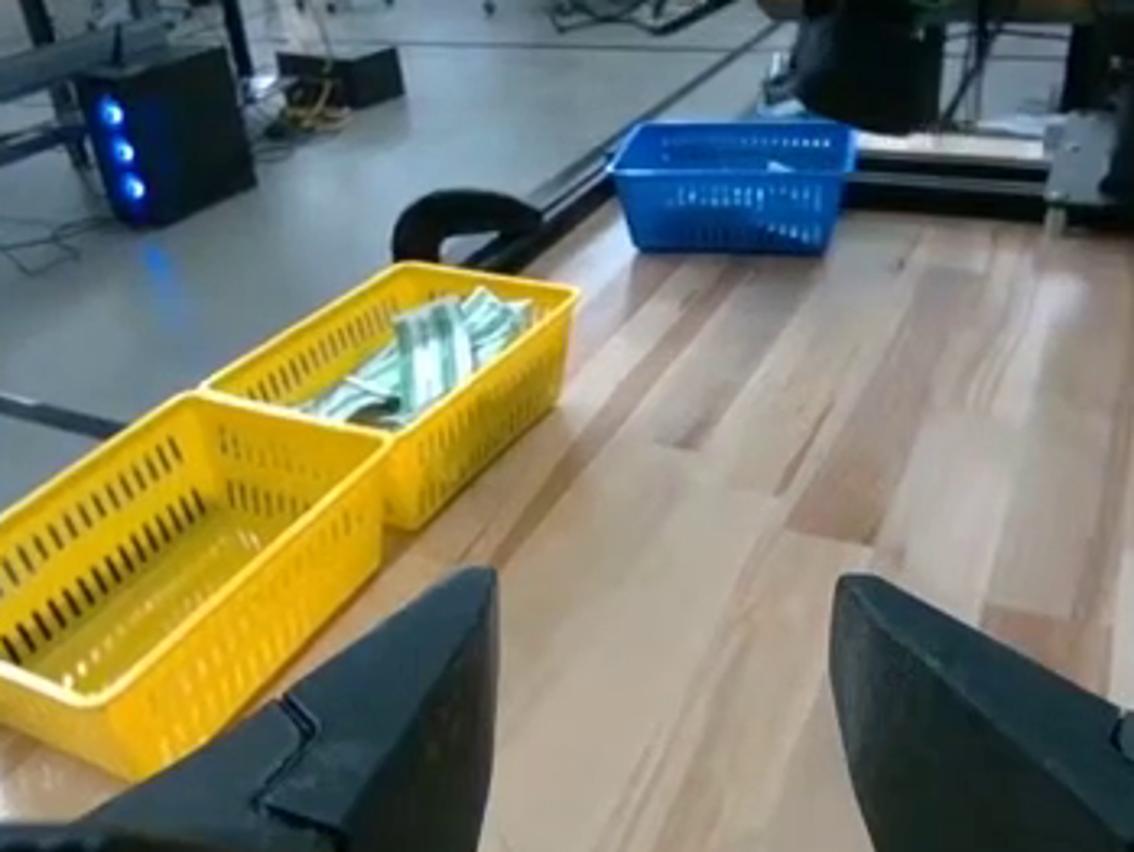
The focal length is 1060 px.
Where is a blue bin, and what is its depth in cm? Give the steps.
Pixel: (729, 186)
Edges: (618, 188), (843, 188)
Span in pixels = 843 - 618 = 225 px
True span: about 14.0 cm
Depth = focal length * true span / span in pixels = 1060 * 14.0 / 225 = 66.0 cm
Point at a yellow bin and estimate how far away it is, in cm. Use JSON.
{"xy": [108, 619], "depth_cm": 41.3}
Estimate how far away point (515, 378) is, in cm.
48.7
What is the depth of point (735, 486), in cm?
46.8
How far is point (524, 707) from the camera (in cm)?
36.2
